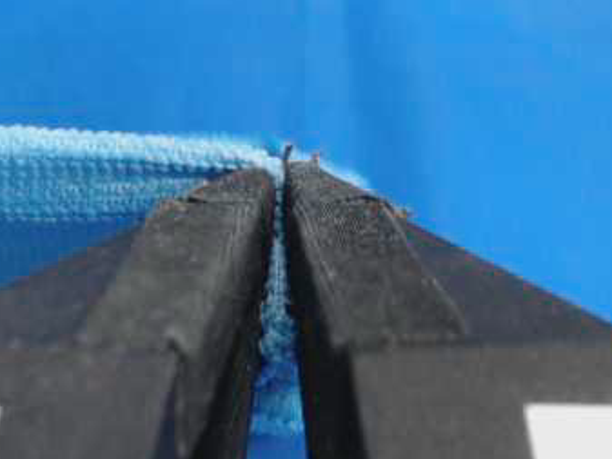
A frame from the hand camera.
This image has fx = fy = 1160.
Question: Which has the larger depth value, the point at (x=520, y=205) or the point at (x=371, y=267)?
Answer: the point at (x=520, y=205)

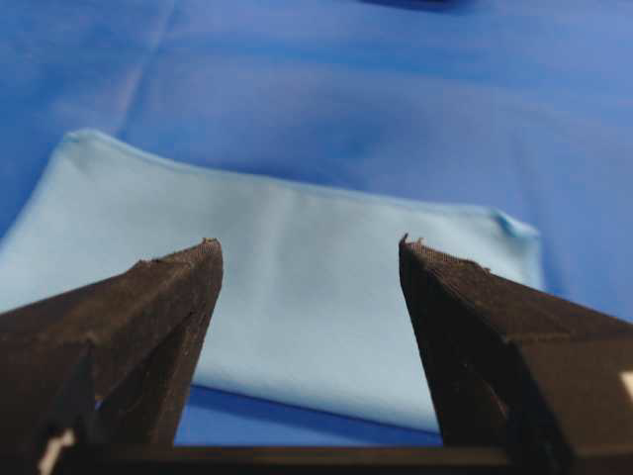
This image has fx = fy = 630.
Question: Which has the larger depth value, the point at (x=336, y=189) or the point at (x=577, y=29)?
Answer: the point at (x=577, y=29)

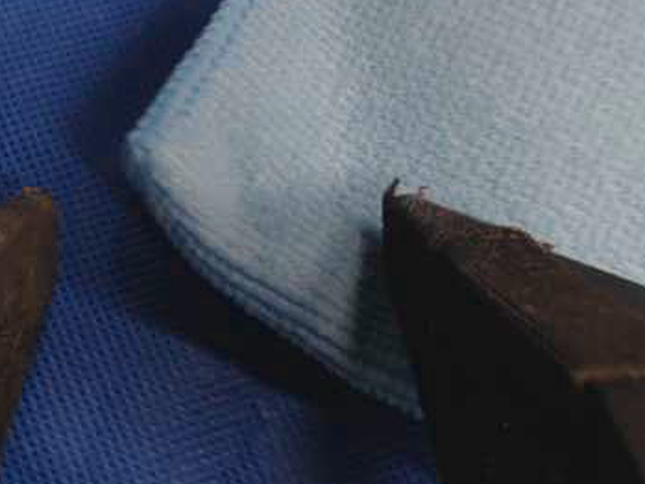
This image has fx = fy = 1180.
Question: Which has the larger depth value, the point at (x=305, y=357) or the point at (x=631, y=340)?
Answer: the point at (x=305, y=357)

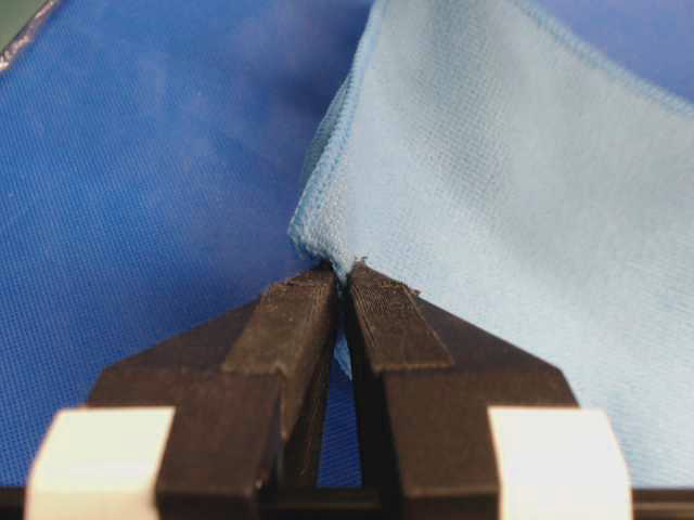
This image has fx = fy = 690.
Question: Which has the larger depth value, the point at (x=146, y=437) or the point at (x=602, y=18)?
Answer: the point at (x=602, y=18)

